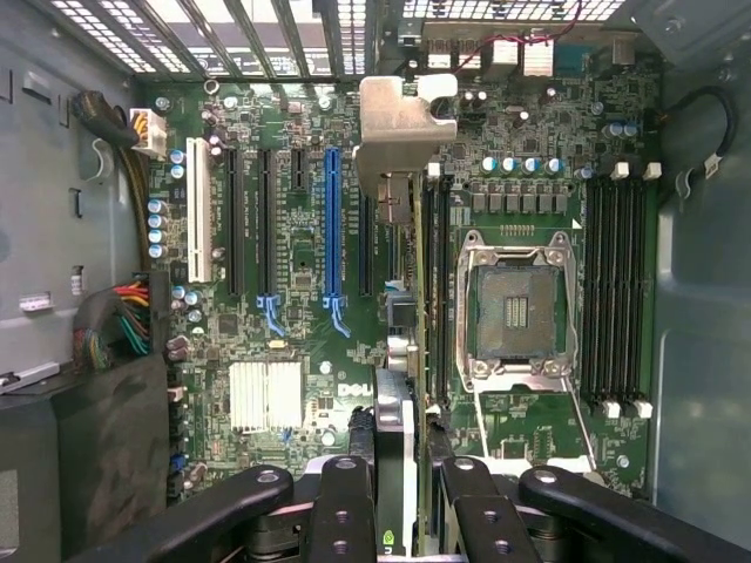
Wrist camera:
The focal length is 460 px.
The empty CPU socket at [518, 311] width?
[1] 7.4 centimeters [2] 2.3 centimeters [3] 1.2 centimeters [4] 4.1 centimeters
1
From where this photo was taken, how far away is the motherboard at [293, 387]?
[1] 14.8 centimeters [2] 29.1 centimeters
2
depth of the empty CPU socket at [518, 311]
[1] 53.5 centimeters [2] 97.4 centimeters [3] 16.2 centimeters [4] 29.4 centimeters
4
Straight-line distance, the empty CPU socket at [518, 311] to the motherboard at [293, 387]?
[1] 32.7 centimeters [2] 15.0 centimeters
2
